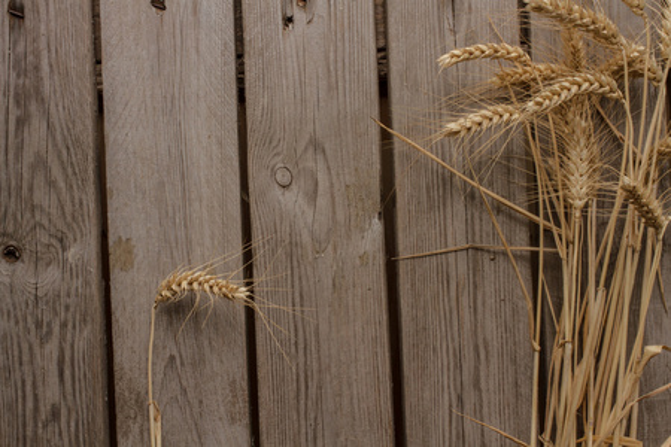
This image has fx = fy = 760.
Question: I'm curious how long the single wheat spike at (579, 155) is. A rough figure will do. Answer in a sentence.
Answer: The maximum extent of the single wheat spike at (579, 155) is roughly 8cm.

